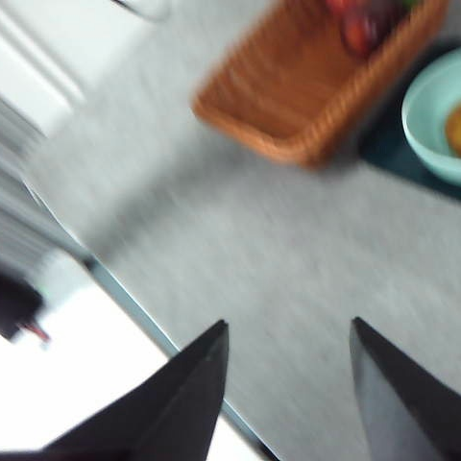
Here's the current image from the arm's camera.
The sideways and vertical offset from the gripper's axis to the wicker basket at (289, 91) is 0.3 cm to the right and 3.8 cm up.
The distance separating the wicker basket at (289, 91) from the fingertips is 43.6 cm.
